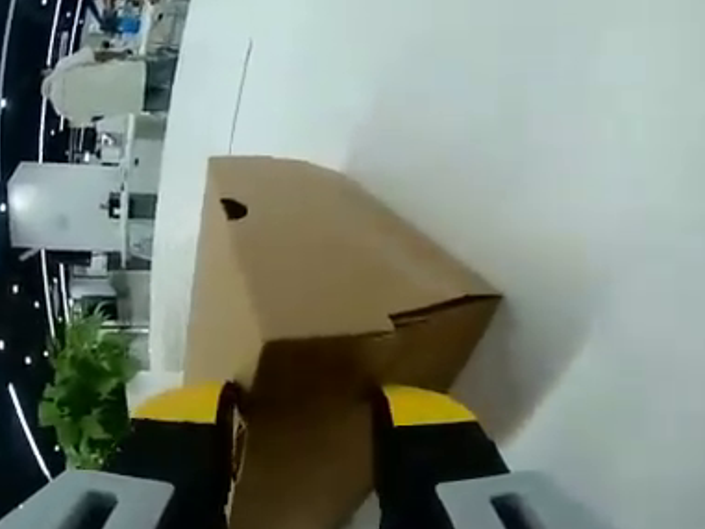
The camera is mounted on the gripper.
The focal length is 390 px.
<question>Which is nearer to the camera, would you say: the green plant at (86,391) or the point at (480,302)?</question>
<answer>the point at (480,302)</answer>
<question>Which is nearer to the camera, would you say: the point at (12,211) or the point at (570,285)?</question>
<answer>the point at (570,285)</answer>
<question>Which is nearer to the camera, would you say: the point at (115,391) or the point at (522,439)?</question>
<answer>the point at (522,439)</answer>
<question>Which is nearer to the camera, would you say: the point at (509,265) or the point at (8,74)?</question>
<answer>the point at (509,265)</answer>
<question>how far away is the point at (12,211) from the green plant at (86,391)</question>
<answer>5.119 metres</answer>
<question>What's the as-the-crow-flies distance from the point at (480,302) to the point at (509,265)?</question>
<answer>0.024 metres</answer>
